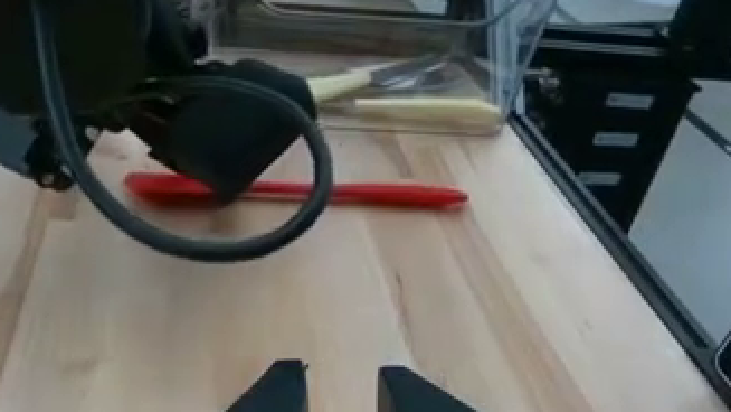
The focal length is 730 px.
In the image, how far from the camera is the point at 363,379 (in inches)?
12.84

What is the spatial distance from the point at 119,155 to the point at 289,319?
18.7cm

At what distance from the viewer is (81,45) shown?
0.821 feet

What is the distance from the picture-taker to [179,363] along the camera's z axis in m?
0.315

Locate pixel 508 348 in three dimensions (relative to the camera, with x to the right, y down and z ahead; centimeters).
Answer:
(6.9, 7.0, 36.0)

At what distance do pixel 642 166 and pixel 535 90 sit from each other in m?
0.160

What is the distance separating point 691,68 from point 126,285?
61.1 cm

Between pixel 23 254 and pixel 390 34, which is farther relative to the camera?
pixel 390 34

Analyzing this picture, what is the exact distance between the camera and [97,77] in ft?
0.845

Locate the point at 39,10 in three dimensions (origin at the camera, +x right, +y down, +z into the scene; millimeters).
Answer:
(-109, -66, 236)

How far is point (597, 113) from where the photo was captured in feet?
2.469

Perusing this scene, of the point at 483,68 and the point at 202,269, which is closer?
the point at 202,269

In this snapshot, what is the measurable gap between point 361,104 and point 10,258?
0.941 ft

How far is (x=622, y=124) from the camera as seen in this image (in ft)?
2.507

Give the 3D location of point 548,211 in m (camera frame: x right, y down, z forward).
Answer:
(0.116, 0.005, 0.484)

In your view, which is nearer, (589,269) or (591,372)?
(591,372)

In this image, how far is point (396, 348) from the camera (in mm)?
347

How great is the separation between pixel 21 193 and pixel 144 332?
14.8 centimetres

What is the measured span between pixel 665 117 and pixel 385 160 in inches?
15.30

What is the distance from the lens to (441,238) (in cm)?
43.7

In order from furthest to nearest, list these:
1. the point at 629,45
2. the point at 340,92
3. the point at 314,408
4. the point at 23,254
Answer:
1. the point at 629,45
2. the point at 340,92
3. the point at 23,254
4. the point at 314,408

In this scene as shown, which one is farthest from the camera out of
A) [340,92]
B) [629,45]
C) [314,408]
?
[629,45]

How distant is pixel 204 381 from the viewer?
30.8 cm
